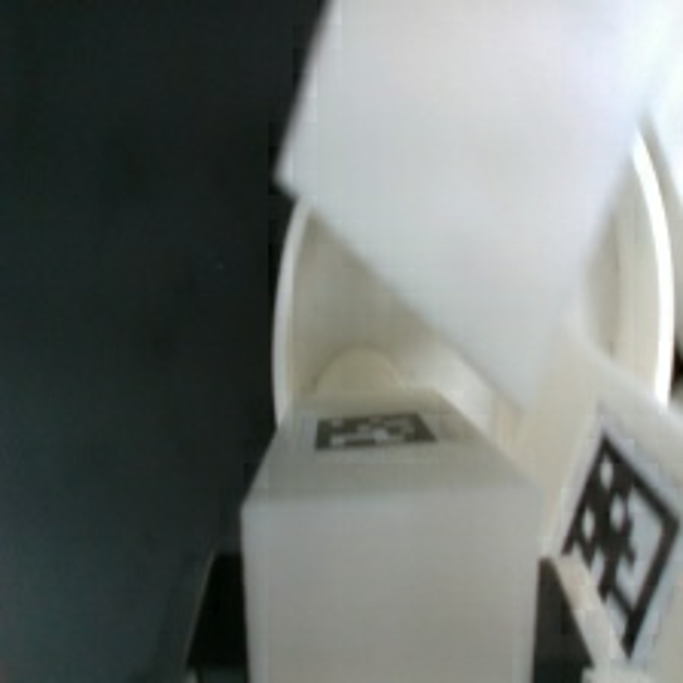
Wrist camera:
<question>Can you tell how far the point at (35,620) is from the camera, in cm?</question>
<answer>16.9 cm, roughly.</answer>
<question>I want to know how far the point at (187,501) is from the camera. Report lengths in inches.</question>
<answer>About 6.3 in.</answer>
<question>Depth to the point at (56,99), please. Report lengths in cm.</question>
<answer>Looks like 14.3 cm.</answer>
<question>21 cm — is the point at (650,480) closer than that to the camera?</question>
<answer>yes</answer>
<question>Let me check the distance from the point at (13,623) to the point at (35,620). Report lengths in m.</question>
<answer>Close to 0.008 m.</answer>
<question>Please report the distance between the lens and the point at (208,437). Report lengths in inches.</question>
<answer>6.2 in, roughly.</answer>
